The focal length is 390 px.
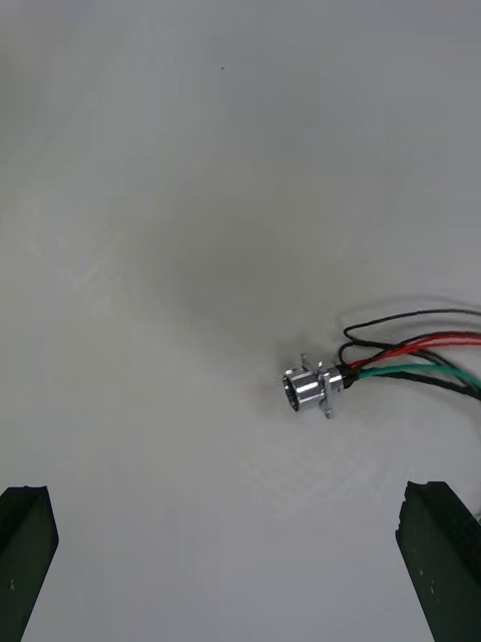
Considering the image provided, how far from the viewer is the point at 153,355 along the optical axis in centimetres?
28.1

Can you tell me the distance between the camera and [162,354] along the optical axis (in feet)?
0.917

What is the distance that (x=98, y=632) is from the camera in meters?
0.278

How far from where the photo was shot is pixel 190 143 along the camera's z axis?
28.3 centimetres

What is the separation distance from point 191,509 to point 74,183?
0.254 m

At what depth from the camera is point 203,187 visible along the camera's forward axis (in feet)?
0.917

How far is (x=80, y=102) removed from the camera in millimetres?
300

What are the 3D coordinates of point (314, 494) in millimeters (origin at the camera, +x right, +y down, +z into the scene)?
(50, 114, 256)

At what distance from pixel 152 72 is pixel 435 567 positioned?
0.332 meters

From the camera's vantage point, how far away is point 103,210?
0.293 meters

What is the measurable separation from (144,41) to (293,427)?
302 millimetres

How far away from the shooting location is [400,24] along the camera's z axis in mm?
259

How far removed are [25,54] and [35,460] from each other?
1.048 ft

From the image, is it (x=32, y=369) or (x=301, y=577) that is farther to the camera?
(x=32, y=369)

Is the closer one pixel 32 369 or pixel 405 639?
pixel 405 639

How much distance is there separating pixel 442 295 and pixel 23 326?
30.0 cm

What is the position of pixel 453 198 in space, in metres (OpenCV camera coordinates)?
(0.138, -0.077, 0.248)

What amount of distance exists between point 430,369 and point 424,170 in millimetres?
128

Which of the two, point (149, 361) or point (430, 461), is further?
point (149, 361)

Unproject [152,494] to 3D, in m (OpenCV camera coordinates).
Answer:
(-0.059, 0.123, 0.276)

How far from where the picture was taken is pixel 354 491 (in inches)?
9.89
